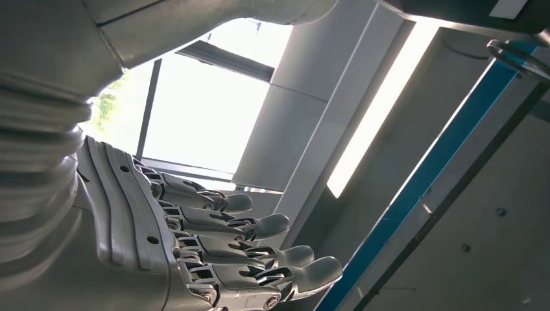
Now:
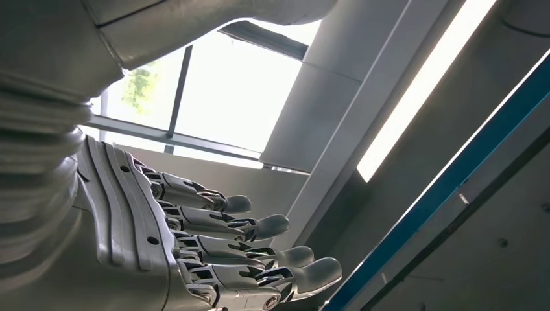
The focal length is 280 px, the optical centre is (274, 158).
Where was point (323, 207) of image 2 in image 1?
[298, 225]
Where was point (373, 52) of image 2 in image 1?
[336, 73]
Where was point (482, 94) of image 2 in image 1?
[436, 110]
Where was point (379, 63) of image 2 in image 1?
[342, 84]
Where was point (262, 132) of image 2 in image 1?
[233, 153]
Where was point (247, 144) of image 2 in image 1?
[218, 166]
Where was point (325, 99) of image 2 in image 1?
[293, 118]
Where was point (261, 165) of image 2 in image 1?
[233, 186]
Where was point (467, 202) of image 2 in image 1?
[431, 212]
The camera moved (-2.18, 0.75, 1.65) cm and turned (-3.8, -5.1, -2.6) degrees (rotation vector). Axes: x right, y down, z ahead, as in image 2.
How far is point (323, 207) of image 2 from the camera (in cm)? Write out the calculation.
Same point in image 1: (298, 225)
Lens distortion: small
Corrected for the turn = (298, 225) rotated by (3.8, 5.1, 2.6) degrees = (320, 208)
Disparity in x = 320 − 323 = -3 px, too small to triangulate
Depth by eye ≈ 223.3 cm
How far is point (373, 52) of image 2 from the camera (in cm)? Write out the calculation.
Same point in image 1: (336, 73)
Lens distortion: small
Corrected for the turn = (336, 73) rotated by (3.8, 5.1, 2.6) degrees = (369, 53)
Disparity in x = 369 − 373 = -4 px, too small to triangulate
Depth by eye ≈ 171.3 cm
